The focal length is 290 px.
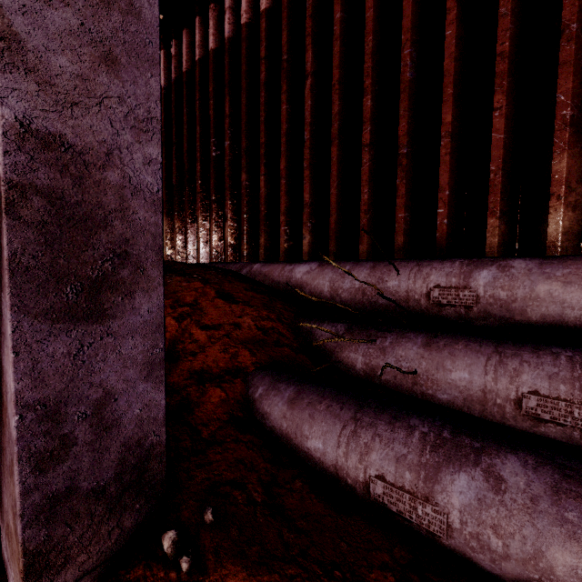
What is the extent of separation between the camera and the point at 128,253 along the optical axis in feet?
4.60

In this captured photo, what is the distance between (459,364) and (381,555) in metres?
1.38

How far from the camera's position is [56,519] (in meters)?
1.23

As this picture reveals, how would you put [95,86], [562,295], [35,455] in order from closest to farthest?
[35,455] → [95,86] → [562,295]

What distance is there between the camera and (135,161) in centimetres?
140

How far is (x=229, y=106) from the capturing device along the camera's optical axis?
5.76m

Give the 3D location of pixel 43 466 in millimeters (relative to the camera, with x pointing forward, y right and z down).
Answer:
(1188, -1011, 714)

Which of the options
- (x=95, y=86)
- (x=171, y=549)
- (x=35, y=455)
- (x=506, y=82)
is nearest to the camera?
(x=35, y=455)

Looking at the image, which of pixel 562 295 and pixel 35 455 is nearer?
pixel 35 455

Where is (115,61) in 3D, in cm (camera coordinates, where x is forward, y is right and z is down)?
(132, -80, -104)

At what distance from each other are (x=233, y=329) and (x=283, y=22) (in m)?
5.17

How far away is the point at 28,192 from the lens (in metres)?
1.11

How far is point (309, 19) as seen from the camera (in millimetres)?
4480

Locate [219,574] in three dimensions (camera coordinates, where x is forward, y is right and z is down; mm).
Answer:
(1345, -330, 1309)

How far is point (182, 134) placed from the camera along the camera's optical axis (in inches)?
277

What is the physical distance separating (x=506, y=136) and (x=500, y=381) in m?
2.57

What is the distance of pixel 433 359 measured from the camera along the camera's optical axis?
2371 millimetres

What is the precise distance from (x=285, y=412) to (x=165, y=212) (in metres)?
6.87

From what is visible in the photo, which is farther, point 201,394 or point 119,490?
point 201,394

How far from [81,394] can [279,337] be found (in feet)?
6.39

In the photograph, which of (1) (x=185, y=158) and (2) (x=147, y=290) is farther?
(1) (x=185, y=158)

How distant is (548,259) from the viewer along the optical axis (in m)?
2.45

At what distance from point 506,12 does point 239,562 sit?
5.08 meters
